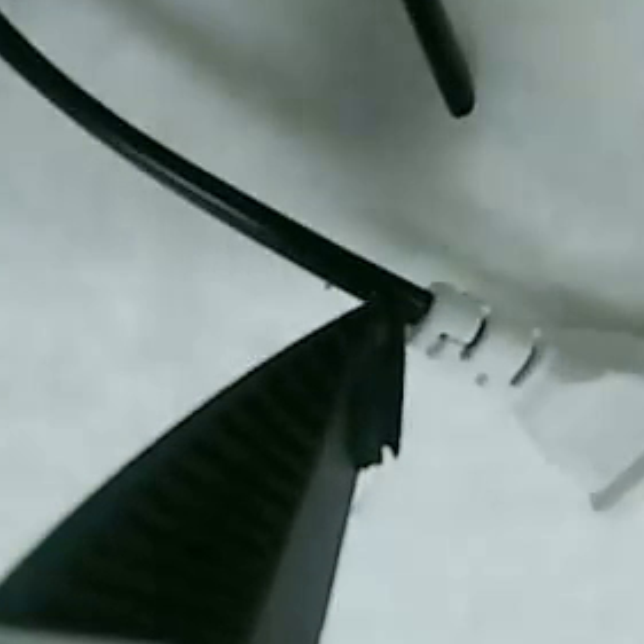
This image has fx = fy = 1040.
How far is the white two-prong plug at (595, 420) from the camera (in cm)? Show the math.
Physical size ≈ 2.2 cm
Edge pixels: (579, 484), (619, 333)
Size in pixels = √((619 − 579)² + (484 − 333)²) = 156 px
Depth = focal length × physical size / size in pixels = 1040 × 2.2 / 156 = 14.7 cm
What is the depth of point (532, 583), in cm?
16.4
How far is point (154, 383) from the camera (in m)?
0.144
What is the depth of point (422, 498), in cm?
15.5
